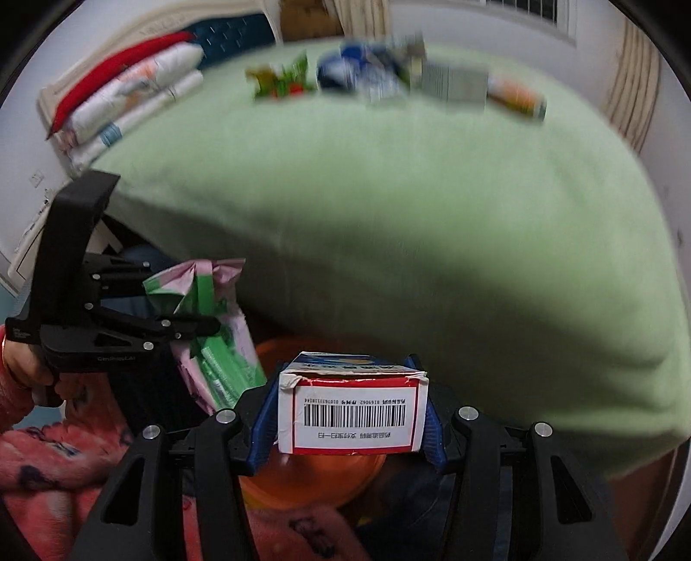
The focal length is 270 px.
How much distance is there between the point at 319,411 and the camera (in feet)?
0.28

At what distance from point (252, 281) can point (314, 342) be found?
0.12 meters

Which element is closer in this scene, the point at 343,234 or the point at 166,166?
the point at 343,234

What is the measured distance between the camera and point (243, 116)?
28.4 centimetres

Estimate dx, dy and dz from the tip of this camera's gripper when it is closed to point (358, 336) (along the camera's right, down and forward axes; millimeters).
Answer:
(10, 0, 135)

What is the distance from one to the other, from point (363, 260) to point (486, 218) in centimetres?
8.3

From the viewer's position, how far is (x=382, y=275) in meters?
0.17

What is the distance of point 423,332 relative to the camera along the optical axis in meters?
0.19

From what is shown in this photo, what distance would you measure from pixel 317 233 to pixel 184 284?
0.11 m

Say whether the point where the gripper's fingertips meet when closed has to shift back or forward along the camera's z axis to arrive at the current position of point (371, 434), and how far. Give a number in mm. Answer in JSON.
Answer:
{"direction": "back", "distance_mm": 44}

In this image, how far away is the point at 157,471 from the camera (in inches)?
1.78

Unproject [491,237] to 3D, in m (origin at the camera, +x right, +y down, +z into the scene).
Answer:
(0.082, -0.035, 0.133)

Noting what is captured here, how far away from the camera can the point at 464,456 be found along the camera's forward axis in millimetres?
60

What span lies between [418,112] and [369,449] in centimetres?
29.3

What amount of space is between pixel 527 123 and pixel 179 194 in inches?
16.82

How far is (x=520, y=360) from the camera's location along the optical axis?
0.15 m

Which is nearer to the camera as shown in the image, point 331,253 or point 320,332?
point 331,253

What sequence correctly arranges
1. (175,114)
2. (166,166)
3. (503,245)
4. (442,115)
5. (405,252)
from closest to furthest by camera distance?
(503,245), (405,252), (442,115), (166,166), (175,114)

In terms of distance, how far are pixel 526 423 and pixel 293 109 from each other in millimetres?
430

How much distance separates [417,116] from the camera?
21.6 cm

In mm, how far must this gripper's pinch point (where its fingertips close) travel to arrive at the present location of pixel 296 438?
51

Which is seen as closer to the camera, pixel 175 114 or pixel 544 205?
pixel 544 205

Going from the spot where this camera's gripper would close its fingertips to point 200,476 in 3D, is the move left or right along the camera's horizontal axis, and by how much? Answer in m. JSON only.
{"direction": "left", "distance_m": 0.037}

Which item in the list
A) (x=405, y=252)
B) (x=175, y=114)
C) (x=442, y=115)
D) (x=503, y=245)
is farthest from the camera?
(x=175, y=114)

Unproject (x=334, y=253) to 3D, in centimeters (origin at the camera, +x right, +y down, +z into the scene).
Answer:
(-0.9, -3.2, 18.1)

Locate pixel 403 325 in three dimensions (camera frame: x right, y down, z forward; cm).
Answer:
(4.3, 2.0, 20.0)

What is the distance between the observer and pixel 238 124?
10.53 inches
